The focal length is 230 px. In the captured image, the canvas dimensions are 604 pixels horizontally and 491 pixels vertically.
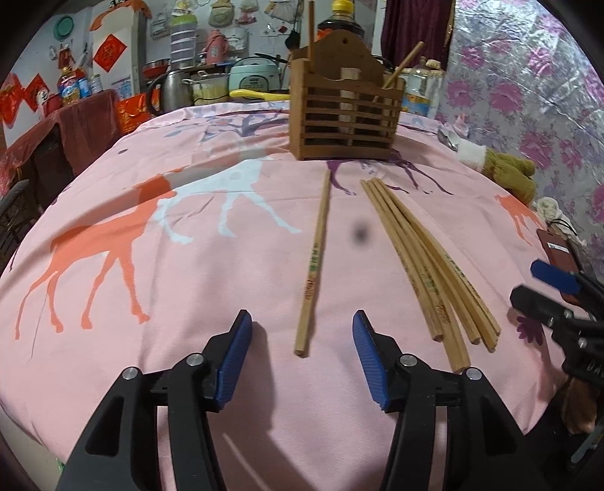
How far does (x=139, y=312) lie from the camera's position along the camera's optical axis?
117mm

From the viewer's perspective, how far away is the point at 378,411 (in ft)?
0.299

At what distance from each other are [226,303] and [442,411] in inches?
5.46

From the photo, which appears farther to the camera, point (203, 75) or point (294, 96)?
point (203, 75)

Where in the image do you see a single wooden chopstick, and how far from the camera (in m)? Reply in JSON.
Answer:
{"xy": [315, 261], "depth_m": 0.161}

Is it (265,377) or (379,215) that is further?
(379,215)

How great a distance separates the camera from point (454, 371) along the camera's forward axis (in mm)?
105

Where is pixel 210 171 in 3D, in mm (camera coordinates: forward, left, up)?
(244, 109, 100)

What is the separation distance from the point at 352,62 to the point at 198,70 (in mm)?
2002

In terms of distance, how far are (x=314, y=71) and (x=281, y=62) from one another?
770 millimetres

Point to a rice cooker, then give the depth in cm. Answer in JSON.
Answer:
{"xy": [255, 74], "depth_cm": 67.7}

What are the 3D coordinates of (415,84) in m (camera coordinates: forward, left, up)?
(0.648, -0.443, 0.681)

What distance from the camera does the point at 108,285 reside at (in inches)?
4.99

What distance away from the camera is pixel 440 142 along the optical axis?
1.570 feet

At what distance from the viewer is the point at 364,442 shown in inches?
3.13

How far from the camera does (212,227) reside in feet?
0.584

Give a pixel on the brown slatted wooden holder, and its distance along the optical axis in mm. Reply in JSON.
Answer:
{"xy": [345, 113], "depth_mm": 248}

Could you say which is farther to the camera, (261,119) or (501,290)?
(261,119)

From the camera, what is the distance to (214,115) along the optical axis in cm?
48.1

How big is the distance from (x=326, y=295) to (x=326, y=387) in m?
0.058
